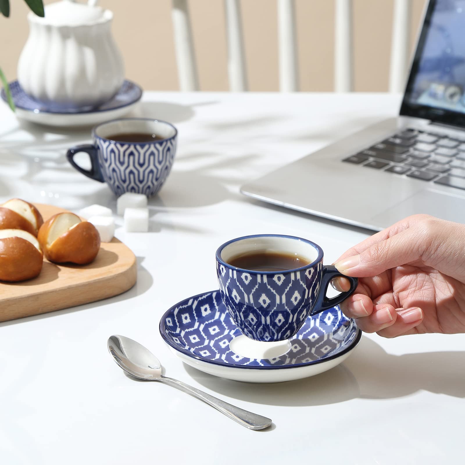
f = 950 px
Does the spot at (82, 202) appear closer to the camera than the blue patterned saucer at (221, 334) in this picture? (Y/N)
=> N
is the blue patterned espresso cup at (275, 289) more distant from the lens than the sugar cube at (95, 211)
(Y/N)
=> N
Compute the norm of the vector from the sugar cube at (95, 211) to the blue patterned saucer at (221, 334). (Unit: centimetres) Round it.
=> approx 22 centimetres
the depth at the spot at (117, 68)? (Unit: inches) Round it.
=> Approximately 40 inches.
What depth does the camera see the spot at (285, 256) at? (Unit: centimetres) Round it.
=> It's about 57 centimetres away.
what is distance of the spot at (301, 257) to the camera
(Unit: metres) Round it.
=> 0.56 metres or so.
